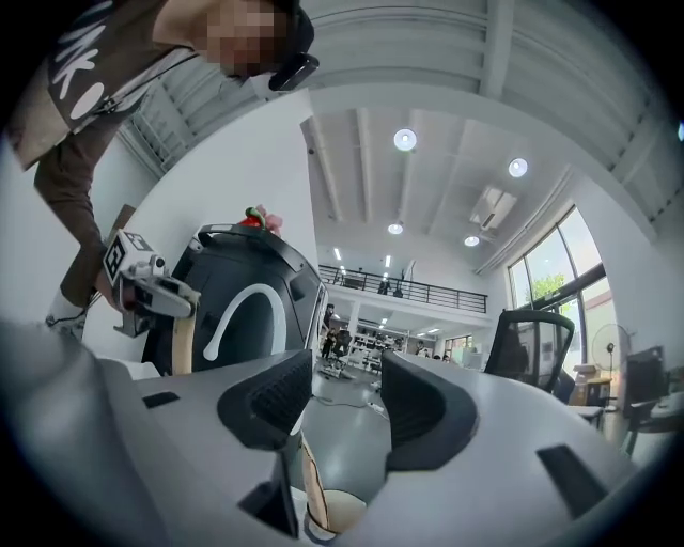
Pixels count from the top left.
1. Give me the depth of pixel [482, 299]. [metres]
5.2 m
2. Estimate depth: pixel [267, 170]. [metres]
0.9 m
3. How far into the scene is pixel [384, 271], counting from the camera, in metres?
7.5 m
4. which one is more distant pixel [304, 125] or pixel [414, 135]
pixel [304, 125]
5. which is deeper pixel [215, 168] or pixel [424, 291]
pixel [424, 291]
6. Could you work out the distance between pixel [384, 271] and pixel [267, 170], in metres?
7.1 m
